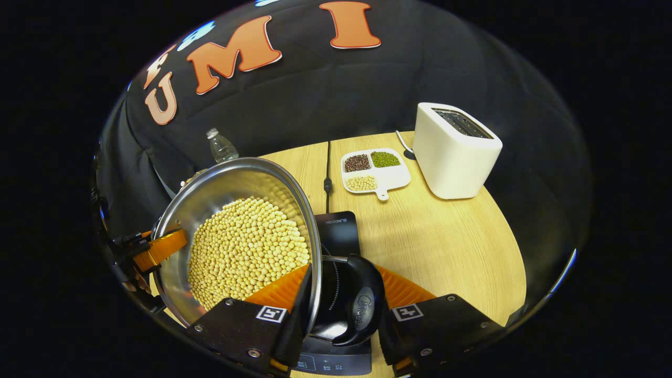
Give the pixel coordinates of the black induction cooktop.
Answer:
[340, 231]

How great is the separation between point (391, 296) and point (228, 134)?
63.6cm

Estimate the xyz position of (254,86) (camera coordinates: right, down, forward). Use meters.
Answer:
(-0.240, -0.353, 0.349)

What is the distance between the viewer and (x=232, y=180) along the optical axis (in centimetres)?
17.9

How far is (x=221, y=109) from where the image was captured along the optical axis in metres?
0.384

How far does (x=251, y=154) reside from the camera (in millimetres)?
545

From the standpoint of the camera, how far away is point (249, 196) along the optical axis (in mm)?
199

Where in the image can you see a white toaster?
[454,149]

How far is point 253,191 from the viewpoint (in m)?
0.192

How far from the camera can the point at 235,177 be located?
17.6cm

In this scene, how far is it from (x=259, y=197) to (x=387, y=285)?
180mm

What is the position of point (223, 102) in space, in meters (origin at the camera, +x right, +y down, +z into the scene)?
(-0.359, -0.325, 0.365)

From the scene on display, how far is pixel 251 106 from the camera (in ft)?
1.354

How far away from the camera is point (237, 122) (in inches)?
17.25

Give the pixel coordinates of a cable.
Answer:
(327, 178)
